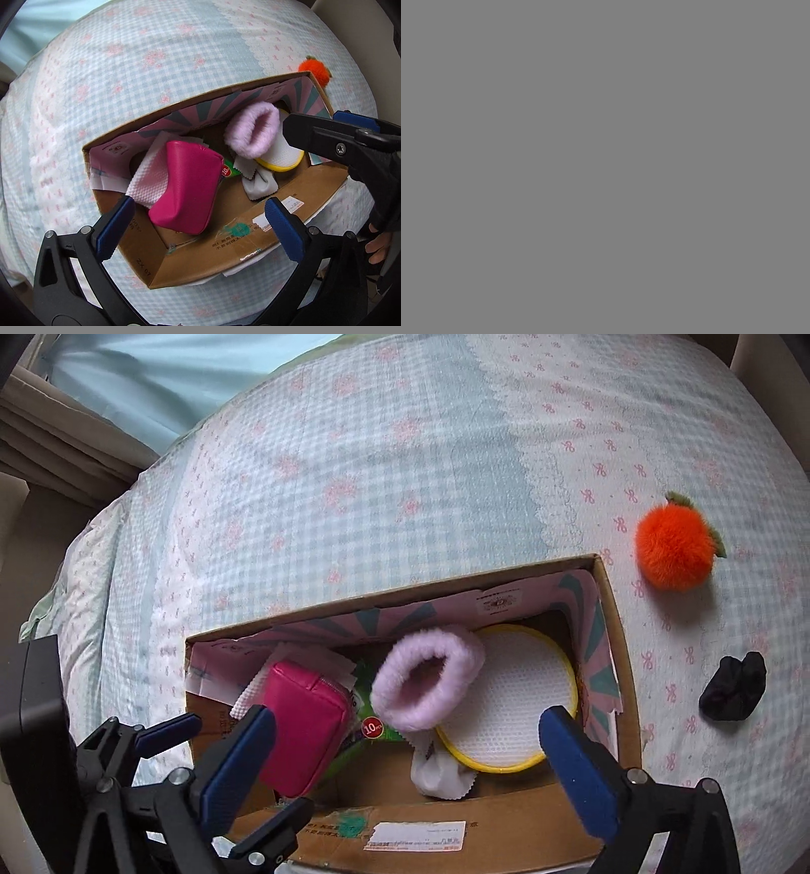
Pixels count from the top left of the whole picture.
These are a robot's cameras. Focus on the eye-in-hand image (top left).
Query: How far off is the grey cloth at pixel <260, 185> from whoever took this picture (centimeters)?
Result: 21.4
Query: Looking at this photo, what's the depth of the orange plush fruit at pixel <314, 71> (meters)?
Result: 0.216
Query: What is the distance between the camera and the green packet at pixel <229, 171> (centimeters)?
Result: 20.9
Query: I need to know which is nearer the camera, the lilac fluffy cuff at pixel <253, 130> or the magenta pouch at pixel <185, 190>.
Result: magenta pouch
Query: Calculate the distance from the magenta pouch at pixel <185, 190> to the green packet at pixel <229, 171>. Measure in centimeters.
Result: 7.9
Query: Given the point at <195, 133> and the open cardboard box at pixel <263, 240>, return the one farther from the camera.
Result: point at <195, 133>
